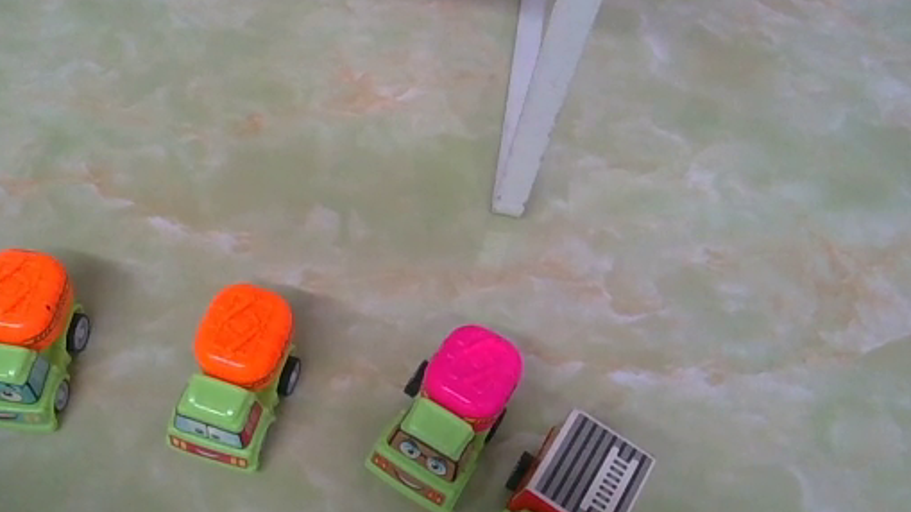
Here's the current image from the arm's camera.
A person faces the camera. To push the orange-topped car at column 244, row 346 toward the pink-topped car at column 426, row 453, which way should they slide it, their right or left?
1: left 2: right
1
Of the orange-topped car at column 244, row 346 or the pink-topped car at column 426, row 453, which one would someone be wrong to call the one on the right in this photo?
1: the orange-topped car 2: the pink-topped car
1
